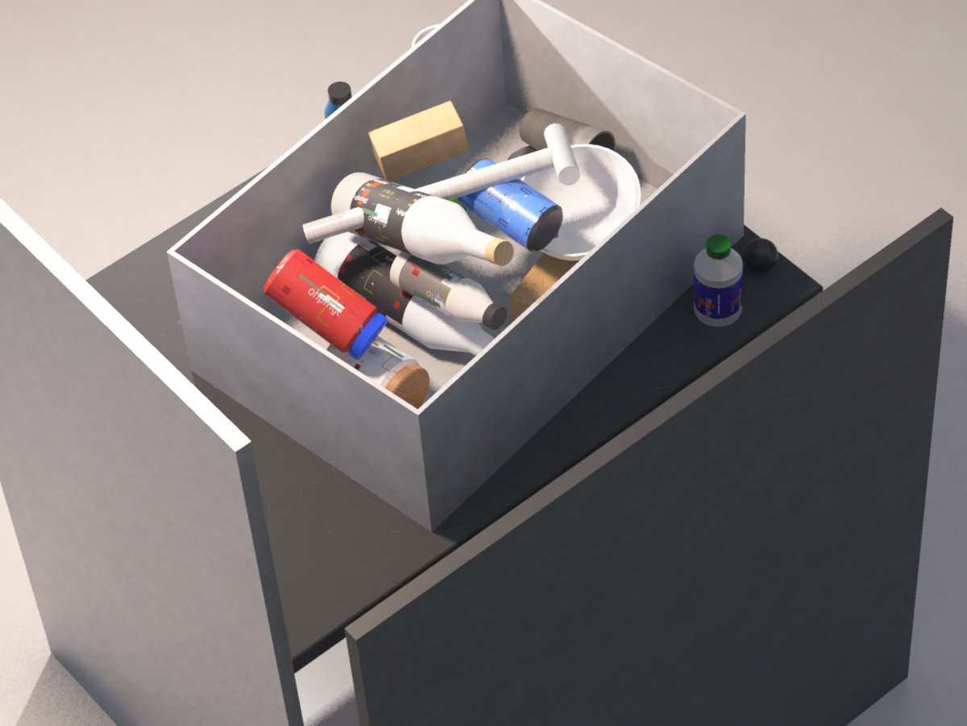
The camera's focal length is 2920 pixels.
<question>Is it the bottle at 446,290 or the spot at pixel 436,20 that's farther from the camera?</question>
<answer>the spot at pixel 436,20</answer>
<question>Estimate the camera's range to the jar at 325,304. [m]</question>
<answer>~3.46m</answer>
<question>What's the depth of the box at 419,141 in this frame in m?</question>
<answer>~3.58m</answer>
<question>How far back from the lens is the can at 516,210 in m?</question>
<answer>~3.54m</answer>
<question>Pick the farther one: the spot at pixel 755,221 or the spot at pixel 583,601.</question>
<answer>the spot at pixel 755,221</answer>
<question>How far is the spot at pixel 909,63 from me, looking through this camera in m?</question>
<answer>~4.85m</answer>
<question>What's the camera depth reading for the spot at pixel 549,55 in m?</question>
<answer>~3.75m</answer>
